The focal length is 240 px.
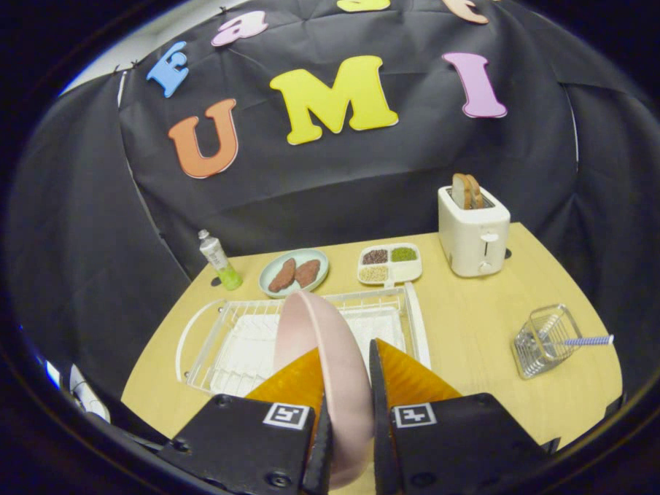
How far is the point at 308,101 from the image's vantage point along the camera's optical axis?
0.583m

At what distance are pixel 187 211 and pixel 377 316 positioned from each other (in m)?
0.871

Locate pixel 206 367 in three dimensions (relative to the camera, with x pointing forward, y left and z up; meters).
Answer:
(0.415, 0.295, -0.312)

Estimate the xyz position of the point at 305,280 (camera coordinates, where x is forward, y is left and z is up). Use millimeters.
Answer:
(608, 66, -98)

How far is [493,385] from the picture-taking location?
0.748 ft

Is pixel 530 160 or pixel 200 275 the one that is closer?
pixel 530 160

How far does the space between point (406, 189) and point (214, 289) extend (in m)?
0.757

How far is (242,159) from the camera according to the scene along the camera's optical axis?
0.712 metres

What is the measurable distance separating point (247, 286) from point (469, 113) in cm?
94.3

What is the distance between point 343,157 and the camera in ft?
2.227

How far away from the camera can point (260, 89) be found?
0.558 meters

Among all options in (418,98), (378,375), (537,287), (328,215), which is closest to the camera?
(378,375)

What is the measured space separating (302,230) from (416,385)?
0.787 m

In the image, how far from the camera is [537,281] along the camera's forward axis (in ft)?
1.212

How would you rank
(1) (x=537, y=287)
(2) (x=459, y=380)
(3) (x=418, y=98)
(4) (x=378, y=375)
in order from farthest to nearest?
(3) (x=418, y=98), (1) (x=537, y=287), (2) (x=459, y=380), (4) (x=378, y=375)

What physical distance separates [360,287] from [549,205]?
0.854m

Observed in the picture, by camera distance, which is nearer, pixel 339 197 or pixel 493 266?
pixel 493 266

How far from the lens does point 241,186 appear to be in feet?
2.531

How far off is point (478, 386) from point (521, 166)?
0.803m

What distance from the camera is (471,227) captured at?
0.408 metres

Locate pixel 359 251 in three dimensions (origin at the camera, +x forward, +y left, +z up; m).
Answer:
(0.711, -0.090, -0.013)

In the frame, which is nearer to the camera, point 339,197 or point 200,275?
point 339,197

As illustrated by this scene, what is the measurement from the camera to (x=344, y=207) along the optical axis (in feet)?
2.542
